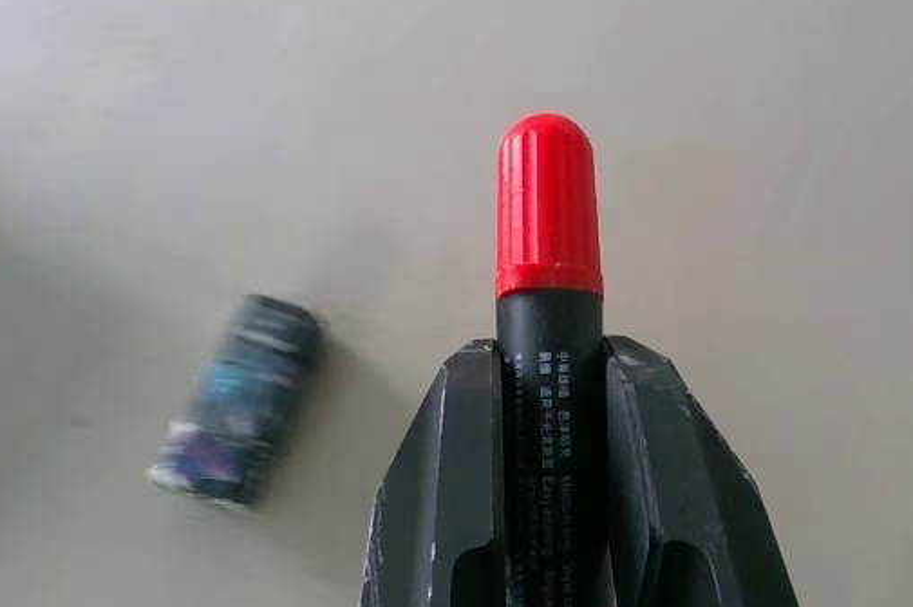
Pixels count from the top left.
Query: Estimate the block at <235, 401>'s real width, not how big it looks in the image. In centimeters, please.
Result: 2.1 centimeters or so.
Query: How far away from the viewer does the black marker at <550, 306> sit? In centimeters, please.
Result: The depth is 11.0 centimeters.
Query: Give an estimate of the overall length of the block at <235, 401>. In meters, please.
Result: Around 0.042 meters long.
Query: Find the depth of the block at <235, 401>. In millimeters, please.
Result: Roughly 139 millimeters from the viewpoint.
